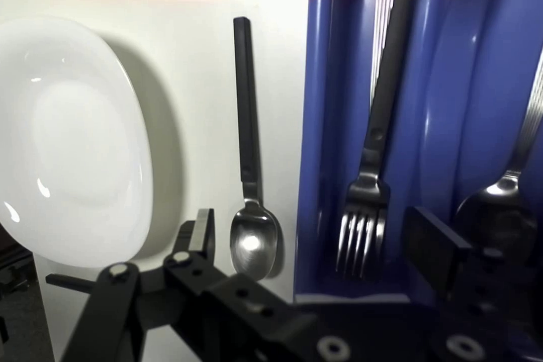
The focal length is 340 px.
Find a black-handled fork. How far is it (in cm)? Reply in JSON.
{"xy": [358, 263], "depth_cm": 23.0}
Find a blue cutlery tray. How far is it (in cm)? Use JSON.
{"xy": [477, 36], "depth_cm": 17.7}
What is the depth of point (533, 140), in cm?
18.4
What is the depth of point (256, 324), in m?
0.079
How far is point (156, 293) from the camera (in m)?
0.105
